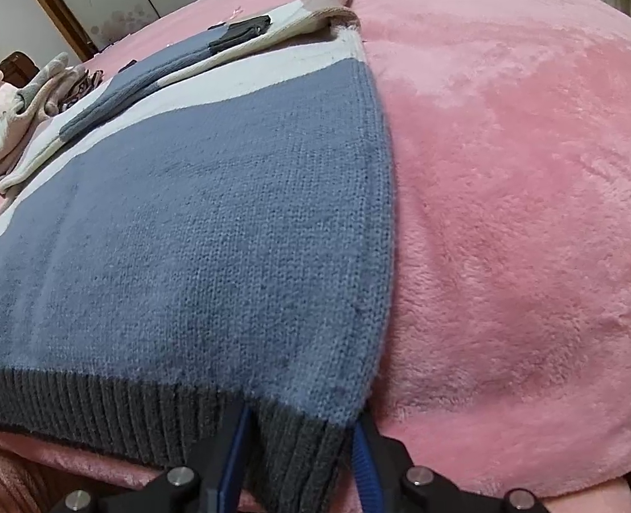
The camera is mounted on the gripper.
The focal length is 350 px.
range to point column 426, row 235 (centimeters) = 11
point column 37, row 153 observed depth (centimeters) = 31
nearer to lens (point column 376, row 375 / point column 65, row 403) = point column 376, row 375
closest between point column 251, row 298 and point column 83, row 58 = point column 251, row 298
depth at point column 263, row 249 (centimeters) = 12
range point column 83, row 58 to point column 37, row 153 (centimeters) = 249
